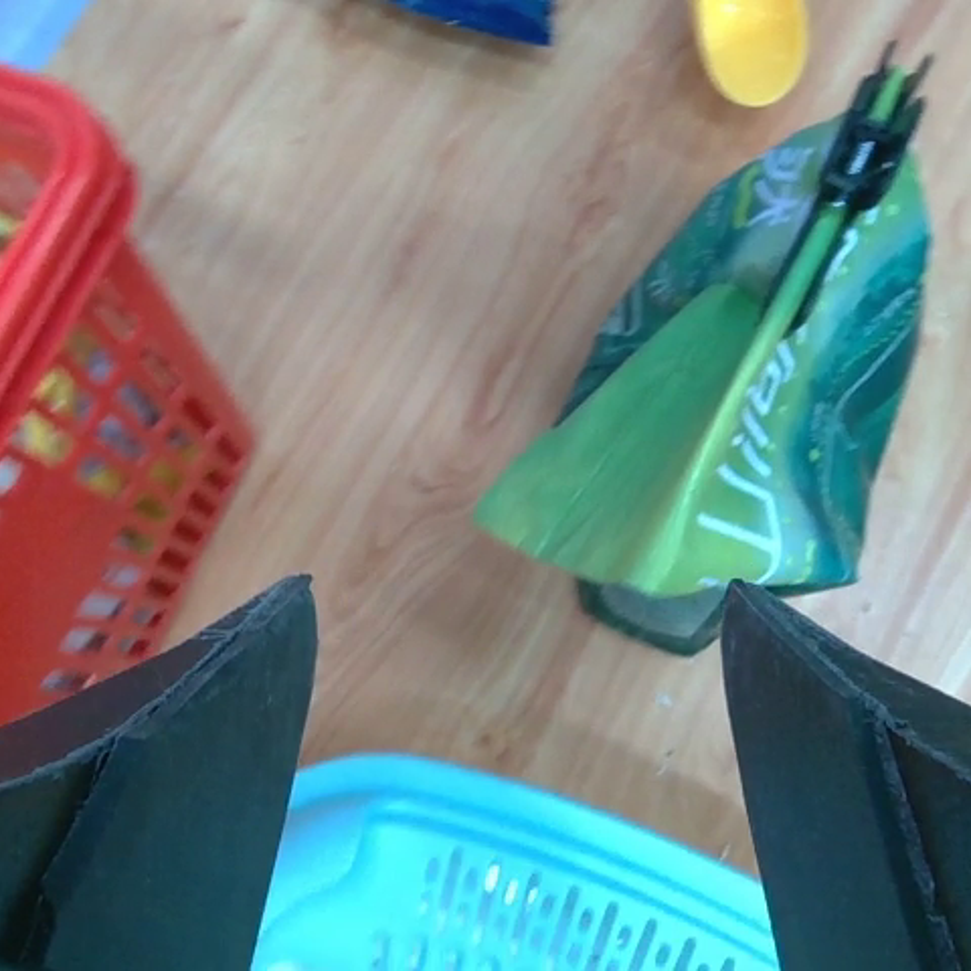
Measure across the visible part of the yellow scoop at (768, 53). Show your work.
Real size ≈ 5.7 cm
Opposite edges: (700, 53), (806, 53)
Size in the image = 806 − 700 = 106 px
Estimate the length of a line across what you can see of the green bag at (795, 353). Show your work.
Real size ≈ 23.2 cm
Opposite edges: (610, 622), (917, 178)
Size in the image = √((917 − 610)² + (622 − 178)²) = 540 px
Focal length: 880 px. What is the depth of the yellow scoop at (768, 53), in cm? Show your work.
Distance = focal length × real size / size in the image = 880 × 5.7 / 106 = 47.3 cm
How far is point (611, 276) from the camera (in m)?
0.48
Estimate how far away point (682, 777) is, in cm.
41.7
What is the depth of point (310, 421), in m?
0.47
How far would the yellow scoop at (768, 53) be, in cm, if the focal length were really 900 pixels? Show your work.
Distance = focal length × real size / size in the image = 900 × 5.7 / 106 = 48.4 cm
